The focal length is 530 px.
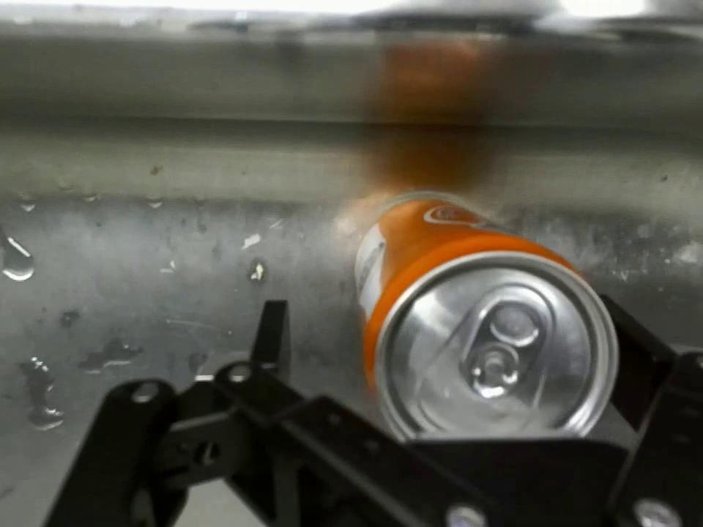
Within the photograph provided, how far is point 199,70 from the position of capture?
0.119m

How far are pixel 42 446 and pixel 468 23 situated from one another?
0.242 m

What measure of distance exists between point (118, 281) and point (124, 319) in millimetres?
17

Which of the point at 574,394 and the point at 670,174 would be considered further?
the point at 670,174

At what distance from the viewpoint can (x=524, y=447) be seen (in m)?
0.093

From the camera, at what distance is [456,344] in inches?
4.79

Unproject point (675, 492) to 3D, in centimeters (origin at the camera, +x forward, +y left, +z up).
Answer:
(7.4, -4.4, -3.1)

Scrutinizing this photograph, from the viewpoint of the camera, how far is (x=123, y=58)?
0.357 ft

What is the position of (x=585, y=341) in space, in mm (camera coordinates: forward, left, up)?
(122, -52, -17)

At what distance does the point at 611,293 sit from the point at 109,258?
0.679 feet

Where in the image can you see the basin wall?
[152, 88]

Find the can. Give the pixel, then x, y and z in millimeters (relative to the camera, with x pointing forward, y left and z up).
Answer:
(481, 315), at (121, -29, -12)

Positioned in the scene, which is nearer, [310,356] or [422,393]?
[422,393]

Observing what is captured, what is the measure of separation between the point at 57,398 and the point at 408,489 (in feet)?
0.675

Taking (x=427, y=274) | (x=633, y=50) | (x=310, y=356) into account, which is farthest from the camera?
(x=310, y=356)

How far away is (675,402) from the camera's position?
0.312ft

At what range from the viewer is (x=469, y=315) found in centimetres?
12.1

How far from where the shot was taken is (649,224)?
8.56 inches

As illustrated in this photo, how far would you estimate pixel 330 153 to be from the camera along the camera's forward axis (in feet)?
0.686
